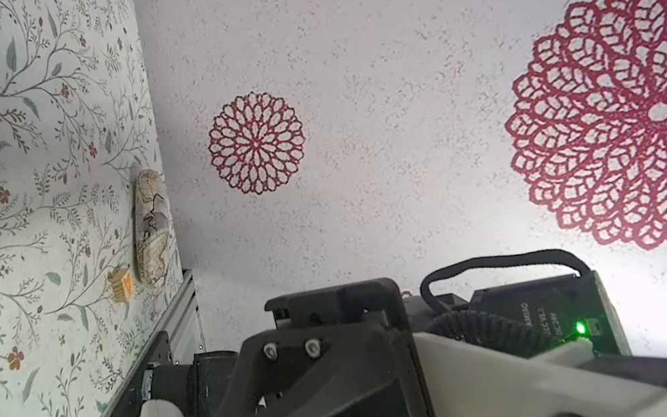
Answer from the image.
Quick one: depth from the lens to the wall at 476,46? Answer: Maybe 802 mm.
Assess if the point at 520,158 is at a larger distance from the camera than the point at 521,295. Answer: yes
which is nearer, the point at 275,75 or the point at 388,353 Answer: The point at 388,353 is the nearer one.
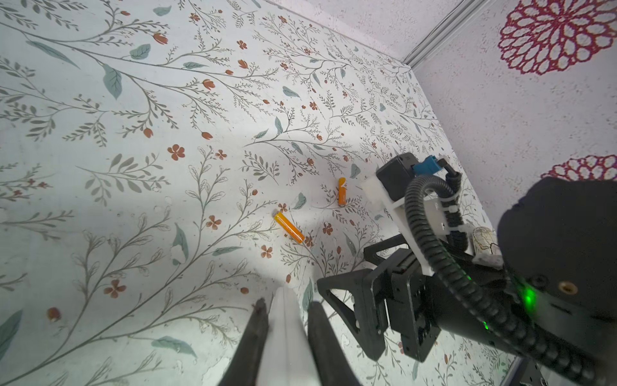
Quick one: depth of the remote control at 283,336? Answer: Maybe 70 mm.
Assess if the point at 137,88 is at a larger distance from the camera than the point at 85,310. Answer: yes
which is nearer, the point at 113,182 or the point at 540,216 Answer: The point at 540,216 is the nearer one.
